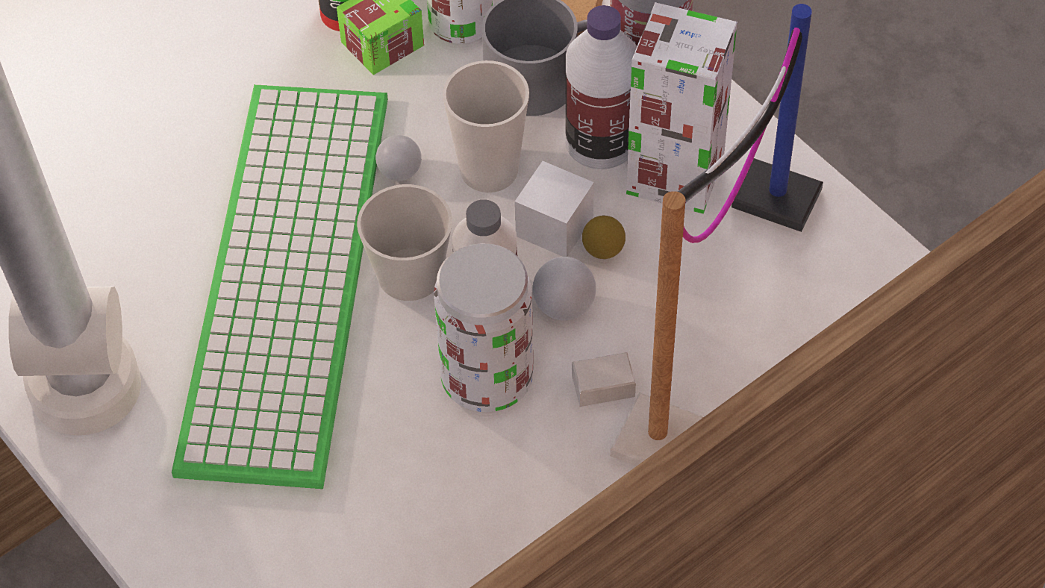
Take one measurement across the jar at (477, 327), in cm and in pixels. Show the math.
Actual size ≈ 8.0 cm
Opposite edges: (437, 328), (532, 326)
Size in pixels = √((532 − 437)² + (328 − 326)²) = 95 px
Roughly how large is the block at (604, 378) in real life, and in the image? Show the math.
Actual size ≈ 5.2 cm
Opposite edges: (574, 384), (633, 374)
Size in pixels = √((633 − 574)² + (384 − 374)²) = 60 px
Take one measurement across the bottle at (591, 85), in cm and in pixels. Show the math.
Actual size ≈ 5.9 cm
Opposite edges: (566, 84), (630, 89)
Size in pixels = √((630 − 566)² + (89 − 84)²) = 64 px
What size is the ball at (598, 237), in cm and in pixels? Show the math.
Actual size ≈ 3.8 cm
Opposite edges: (582, 237), (625, 237)
Size in pixels = 625 − 582 = 43 px
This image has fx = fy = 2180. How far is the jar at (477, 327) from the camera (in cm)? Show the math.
Distance from the camera = focal length × actual size / size in pixels = 2180 × 8.0 / 95 = 183.6 cm
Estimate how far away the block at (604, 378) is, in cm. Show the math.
Distance from the camera = focal length × actual size / size in pixels = 2180 × 5.2 / 60 = 188.9 cm
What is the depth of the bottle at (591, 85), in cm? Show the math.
Distance from the camera = focal length × actual size / size in pixels = 2180 × 5.9 / 64 = 201.0 cm
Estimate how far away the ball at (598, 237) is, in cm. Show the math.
Distance from the camera = focal length × actual size / size in pixels = 2180 × 3.8 / 43 = 192.7 cm
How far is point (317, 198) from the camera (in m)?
2.019
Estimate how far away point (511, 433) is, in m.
1.889
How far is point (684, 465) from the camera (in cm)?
133.6
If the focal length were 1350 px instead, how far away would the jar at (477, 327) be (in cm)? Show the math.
Distance from the camera = focal length × actual size / size in pixels = 1350 × 8.0 / 95 = 113.7 cm
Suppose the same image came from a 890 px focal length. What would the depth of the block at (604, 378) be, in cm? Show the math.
Distance from the camera = focal length × actual size / size in pixels = 890 × 5.2 / 60 = 77.1 cm
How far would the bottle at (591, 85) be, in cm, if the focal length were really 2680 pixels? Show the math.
Distance from the camera = focal length × actual size / size in pixels = 2680 × 5.9 / 64 = 247.1 cm
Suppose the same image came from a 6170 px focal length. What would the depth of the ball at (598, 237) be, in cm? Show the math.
Distance from the camera = focal length × actual size / size in pixels = 6170 × 3.8 / 43 = 545.3 cm
